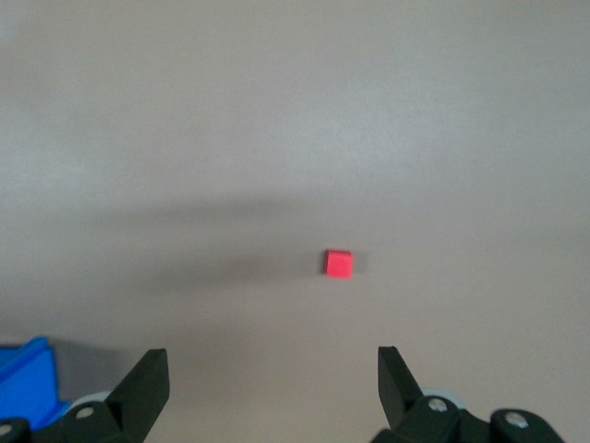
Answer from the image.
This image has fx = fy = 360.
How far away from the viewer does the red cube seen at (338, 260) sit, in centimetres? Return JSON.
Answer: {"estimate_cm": 52.8}
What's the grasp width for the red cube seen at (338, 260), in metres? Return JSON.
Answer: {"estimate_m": 0.039}
